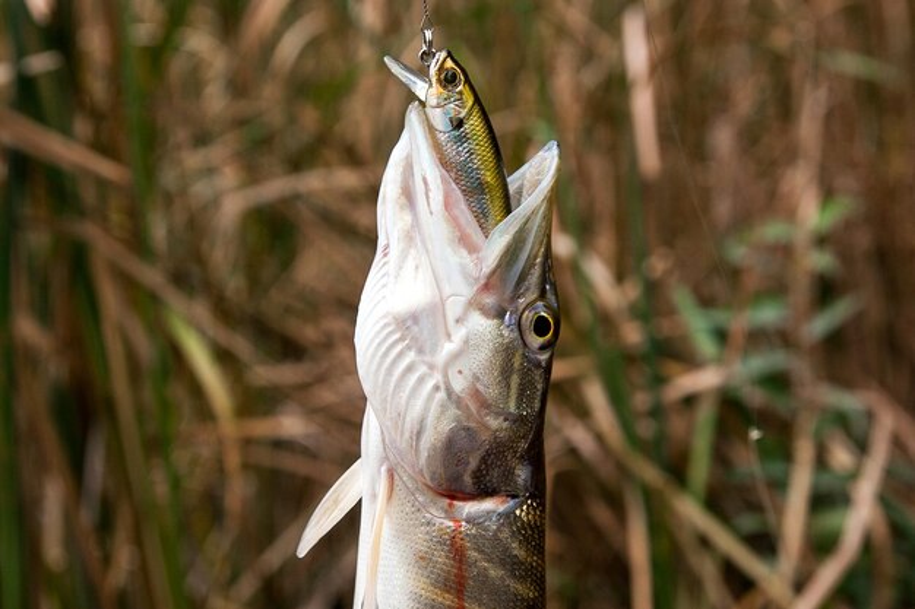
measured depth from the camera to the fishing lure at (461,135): 58 centimetres
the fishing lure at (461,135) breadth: 2 centimetres
